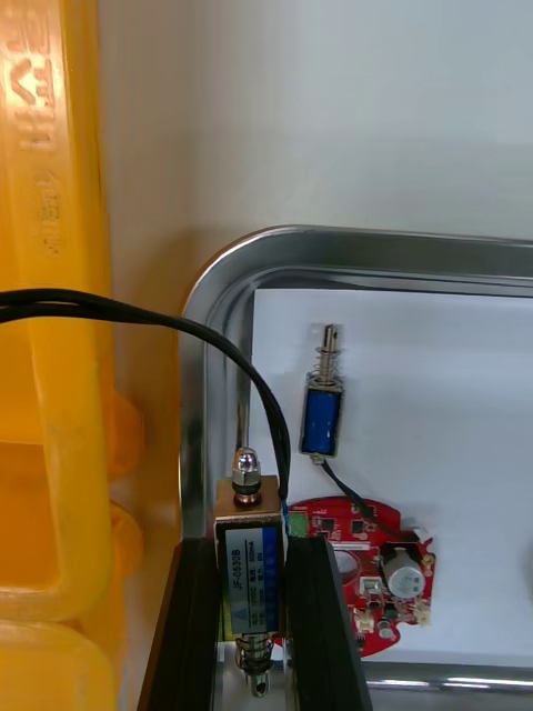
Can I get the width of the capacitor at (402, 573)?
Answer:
1.5 cm
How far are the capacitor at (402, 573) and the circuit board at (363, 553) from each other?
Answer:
2.0 cm
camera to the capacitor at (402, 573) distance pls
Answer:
18.8 cm
